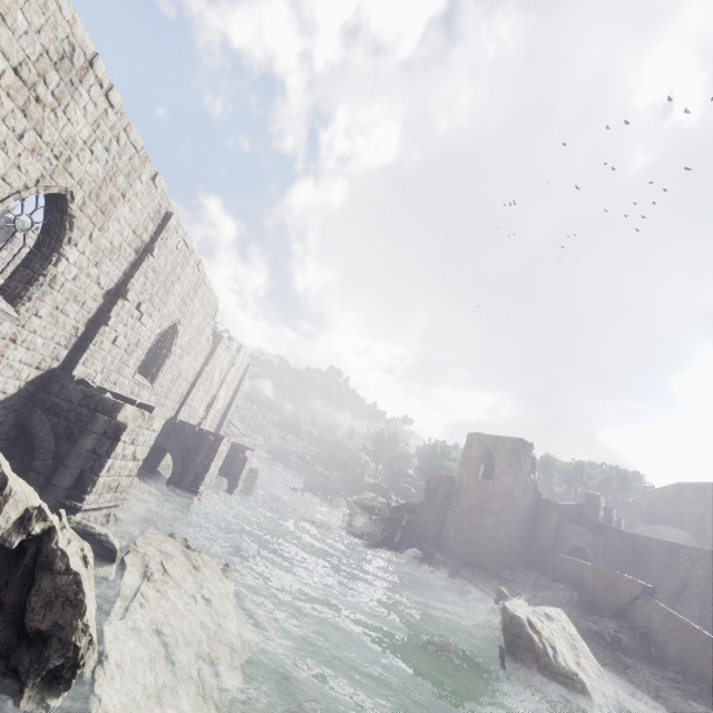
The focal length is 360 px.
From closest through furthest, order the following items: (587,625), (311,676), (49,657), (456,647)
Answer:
(49,657) < (311,676) < (456,647) < (587,625)

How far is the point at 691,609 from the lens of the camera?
102 ft

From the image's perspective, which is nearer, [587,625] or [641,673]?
[641,673]

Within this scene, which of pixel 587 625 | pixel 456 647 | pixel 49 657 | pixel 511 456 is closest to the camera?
pixel 49 657

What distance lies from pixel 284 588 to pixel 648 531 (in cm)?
6110

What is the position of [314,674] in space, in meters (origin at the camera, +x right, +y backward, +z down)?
(-1.14, -9.70, 8.65)

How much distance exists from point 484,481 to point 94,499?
30.4m

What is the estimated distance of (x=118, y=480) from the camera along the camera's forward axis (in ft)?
35.7

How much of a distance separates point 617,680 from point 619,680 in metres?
0.12

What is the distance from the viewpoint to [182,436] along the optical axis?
64.4ft

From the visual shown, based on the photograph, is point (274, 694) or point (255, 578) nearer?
point (274, 694)

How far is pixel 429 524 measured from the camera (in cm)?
3644

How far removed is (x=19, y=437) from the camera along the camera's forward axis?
10.3 m

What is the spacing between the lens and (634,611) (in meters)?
20.5

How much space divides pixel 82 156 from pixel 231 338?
16862 mm

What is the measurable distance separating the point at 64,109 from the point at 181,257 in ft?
23.2

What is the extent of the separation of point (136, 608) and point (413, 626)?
15293mm

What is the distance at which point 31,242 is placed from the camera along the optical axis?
18.8 m

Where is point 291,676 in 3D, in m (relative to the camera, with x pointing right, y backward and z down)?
(-1.71, -9.35, 8.40)

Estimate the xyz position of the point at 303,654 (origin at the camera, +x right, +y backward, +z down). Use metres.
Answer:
(-1.64, -11.03, 9.22)

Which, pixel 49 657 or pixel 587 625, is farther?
pixel 587 625

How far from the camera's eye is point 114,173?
10.1m

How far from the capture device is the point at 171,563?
991 centimetres
